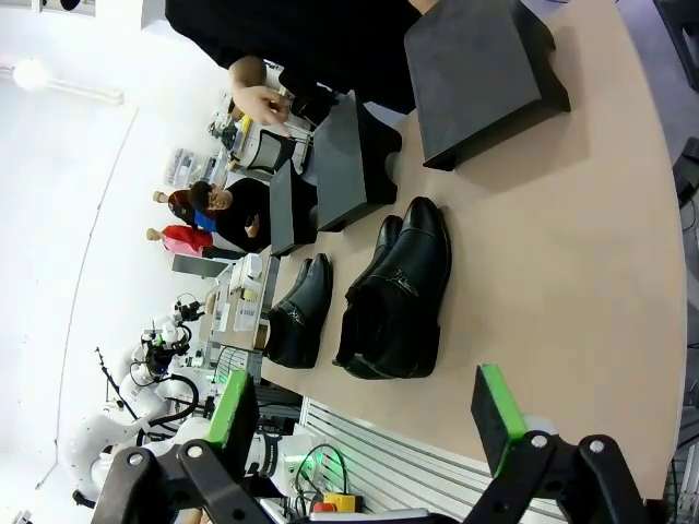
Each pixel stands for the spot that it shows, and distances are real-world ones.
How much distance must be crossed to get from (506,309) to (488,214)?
0.436ft

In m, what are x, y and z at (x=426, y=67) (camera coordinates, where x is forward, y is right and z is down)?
(0.524, 0.112, -0.300)

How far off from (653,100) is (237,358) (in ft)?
7.882

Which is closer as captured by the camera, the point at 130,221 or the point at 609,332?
the point at 609,332

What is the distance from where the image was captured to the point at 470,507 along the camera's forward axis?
532 mm

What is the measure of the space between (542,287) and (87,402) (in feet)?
16.171

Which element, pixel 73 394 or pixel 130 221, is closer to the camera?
pixel 73 394

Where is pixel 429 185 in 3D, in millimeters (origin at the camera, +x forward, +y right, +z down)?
(630, 130, -139)

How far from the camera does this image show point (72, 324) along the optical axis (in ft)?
12.626

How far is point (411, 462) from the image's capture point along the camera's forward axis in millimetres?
694

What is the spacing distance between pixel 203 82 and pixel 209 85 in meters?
0.098

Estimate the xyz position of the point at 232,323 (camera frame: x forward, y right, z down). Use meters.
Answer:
(2.533, -0.789, 0.359)

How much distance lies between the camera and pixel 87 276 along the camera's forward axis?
410.6 cm

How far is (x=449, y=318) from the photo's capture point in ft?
1.673

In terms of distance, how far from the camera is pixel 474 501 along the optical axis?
52.8 centimetres

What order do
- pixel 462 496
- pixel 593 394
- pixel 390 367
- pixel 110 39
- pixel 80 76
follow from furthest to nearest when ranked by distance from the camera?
pixel 80 76 > pixel 110 39 > pixel 462 496 > pixel 390 367 > pixel 593 394

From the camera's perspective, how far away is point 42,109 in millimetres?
4001

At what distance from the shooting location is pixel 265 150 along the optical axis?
171.41 inches

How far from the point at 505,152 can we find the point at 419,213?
15.5cm

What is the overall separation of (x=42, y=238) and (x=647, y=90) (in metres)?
5.421

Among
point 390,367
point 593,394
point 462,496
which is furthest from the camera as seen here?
point 462,496

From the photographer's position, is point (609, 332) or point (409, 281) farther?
point (409, 281)

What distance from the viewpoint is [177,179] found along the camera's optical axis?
5.265 metres
